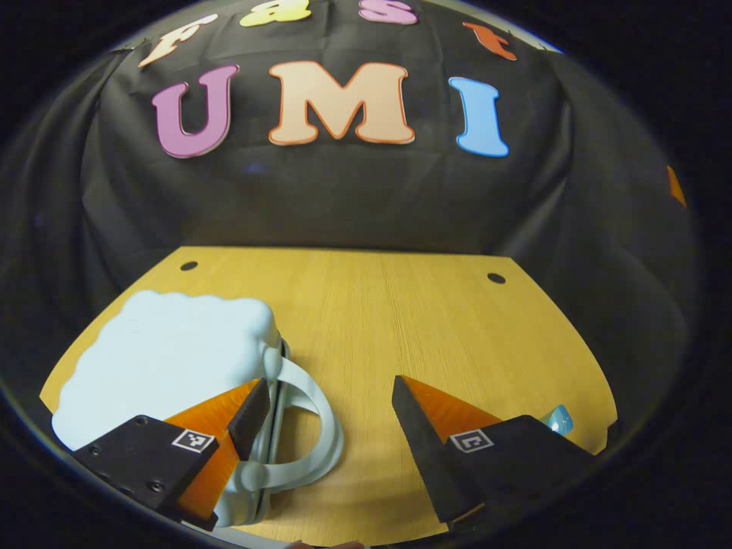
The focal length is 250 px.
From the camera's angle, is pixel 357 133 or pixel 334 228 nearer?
pixel 357 133

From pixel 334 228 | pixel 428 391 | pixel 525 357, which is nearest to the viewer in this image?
pixel 428 391

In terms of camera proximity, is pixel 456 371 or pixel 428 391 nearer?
pixel 428 391

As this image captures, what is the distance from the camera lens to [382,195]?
23.95 inches

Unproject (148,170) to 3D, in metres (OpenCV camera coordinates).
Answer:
(-0.652, -0.381, 0.456)

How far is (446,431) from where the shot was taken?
0.080 m

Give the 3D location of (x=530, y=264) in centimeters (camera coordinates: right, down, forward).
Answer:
(52.5, -3.9, 64.6)

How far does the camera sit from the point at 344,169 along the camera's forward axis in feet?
1.828

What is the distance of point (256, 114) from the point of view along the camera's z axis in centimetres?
43.7

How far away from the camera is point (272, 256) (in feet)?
1.984

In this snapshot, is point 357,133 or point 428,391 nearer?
point 428,391

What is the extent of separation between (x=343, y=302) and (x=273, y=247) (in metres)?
0.331

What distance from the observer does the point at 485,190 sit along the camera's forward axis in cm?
59.5

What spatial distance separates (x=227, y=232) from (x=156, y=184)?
0.319m

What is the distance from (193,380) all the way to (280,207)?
56.5cm

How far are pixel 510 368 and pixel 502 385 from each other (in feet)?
0.140

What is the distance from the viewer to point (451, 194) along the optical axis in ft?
2.012

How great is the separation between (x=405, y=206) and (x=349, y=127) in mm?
276

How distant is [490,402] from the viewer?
0.892ft

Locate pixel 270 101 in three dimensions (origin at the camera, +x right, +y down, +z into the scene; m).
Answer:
(-0.213, -0.489, 0.421)

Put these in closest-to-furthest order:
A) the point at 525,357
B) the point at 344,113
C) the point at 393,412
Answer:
the point at 393,412 < the point at 525,357 < the point at 344,113

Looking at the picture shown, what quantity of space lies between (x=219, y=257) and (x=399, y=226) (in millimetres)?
517

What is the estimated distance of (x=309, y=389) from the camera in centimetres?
19.0
